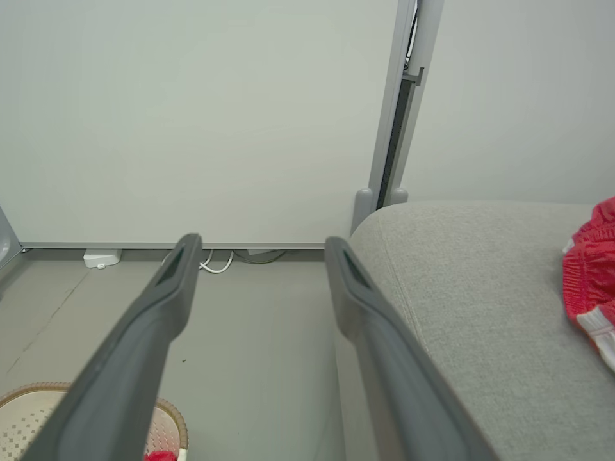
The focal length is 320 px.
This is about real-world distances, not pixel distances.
How far does pixel x=285, y=129 sit from pixel x=280, y=80?
~9.5 cm
Of pixel x=604, y=219 and pixel x=255, y=139, which lies nearer to the camera?
pixel x=604, y=219
Is pixel x=285, y=129 less than 100 cm away from where the picture was taken?
yes
Let me know the depth of pixel x=16, y=74.
~53.8 cm
